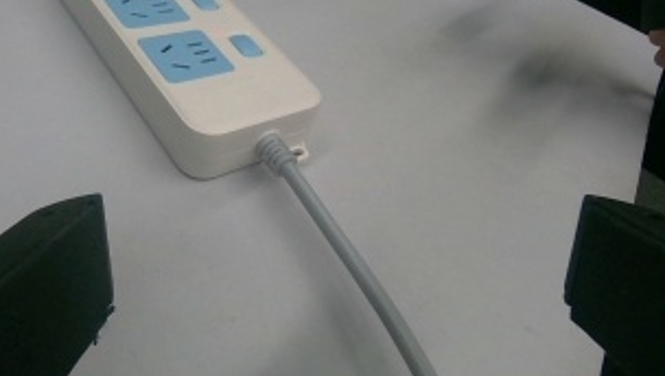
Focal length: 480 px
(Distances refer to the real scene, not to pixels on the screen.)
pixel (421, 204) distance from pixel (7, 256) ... 19.7 centimeters.
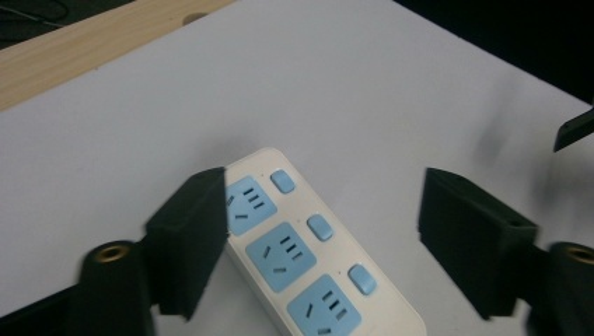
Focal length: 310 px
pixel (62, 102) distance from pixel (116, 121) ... 4.7 centimeters.
